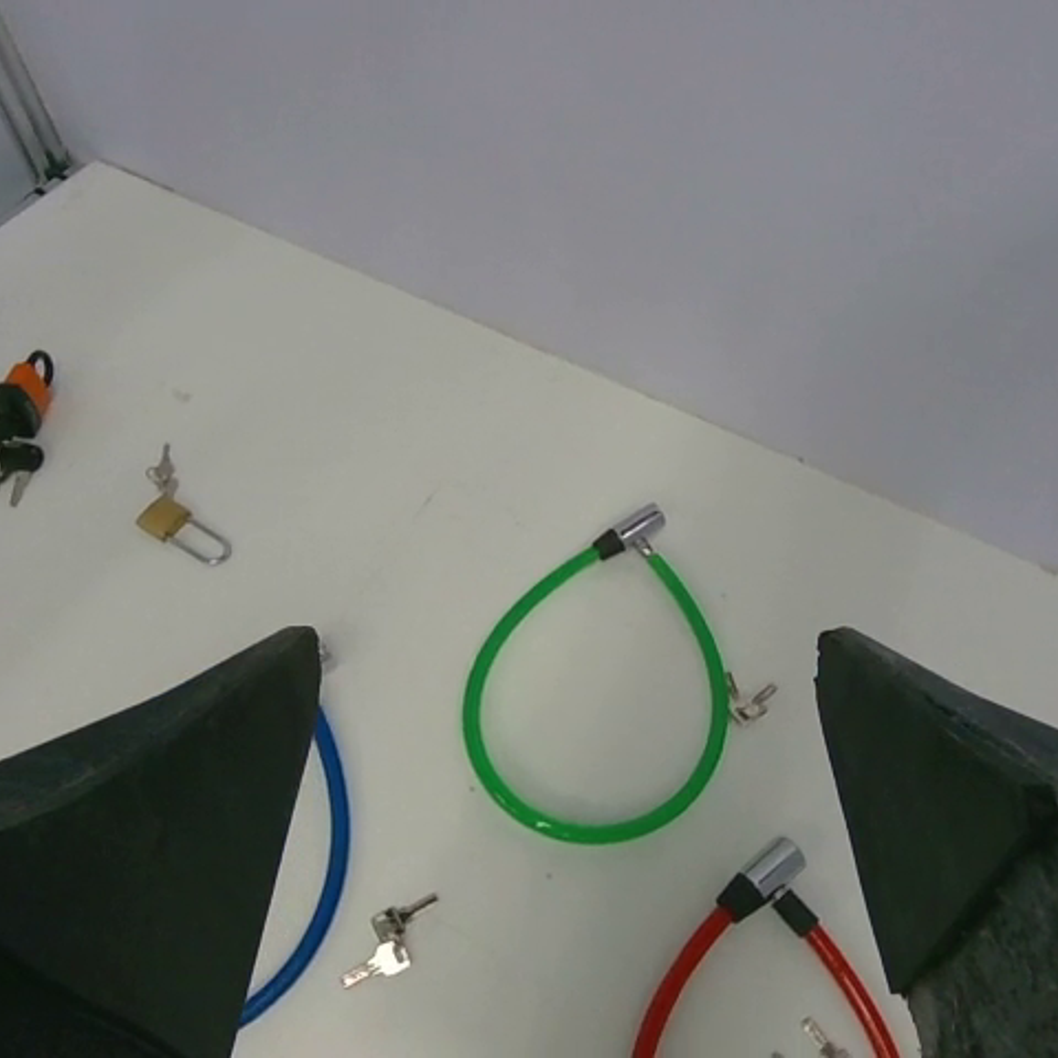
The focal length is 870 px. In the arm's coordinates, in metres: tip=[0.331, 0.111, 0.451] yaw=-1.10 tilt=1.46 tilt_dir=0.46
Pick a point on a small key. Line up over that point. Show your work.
Small key: at (391, 959)
Where the gripper would land: (509, 971)
Error right in the image ≈ -0.072 m
Error up in the image ≈ 0.005 m
Image right, in the arm's axes = (cos(yaw), sin(yaw)) = (cos(-1.10), sin(-1.10)) = (0.454, -0.891)
Image up, in the arm's axes = (-sin(yaw), cos(yaw)) = (0.891, 0.454)
Move = error right * image right + error up * image up = -0.072 * (0.454, -0.891) + 0.005 * (0.891, 0.454) = (-0.028, 0.066) m
Target = tip + move = (0.331, 0.111) + (-0.028, 0.066) = (0.303, 0.177) m
Length of the move = sqrt((-0.028)^2 + 0.066^2) = 0.072 m
Lined up before moving (within 0.02 m)? 0.072 >= 0.02, so no
